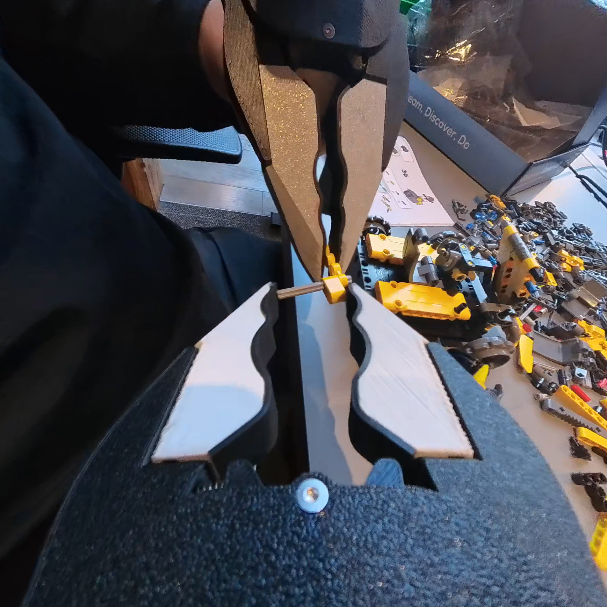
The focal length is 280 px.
What is the distance between the camera and the spot at pixel (535, 266), in centimetres? No need to be exact. Say it as you would aloud.
Eighteen centimetres

Please determine whether the spot at pixel (36, 186) is closer to the camera than the spot at pixel (139, 3).
Yes

At what distance from the camera does the spot at pixel (173, 319) appear, in centimetres? No need to be exact. Say it as you would aloud.
Sixteen centimetres

Could you estimate how far the spot at pixel (516, 416) is from the camera, in centimetres? No need to be exact. Say it as you would aloud.
Twenty-one centimetres

The spot at pixel (36, 186) and the spot at pixel (173, 319): distance, in centimetres? No need to be exact. Say it as you would aloud.
Eight centimetres

How far do you reckon the spot at pixel (535, 266) is from the spot at pixel (139, 3), in centimetres? No need to be exact. Say it as you would aloud.
Thirty-two centimetres

If I'm looking through this camera, how far away is the spot at pixel (297, 108), in centimetres? No need to be exact. Say it as you would aloud.
Thirteen centimetres

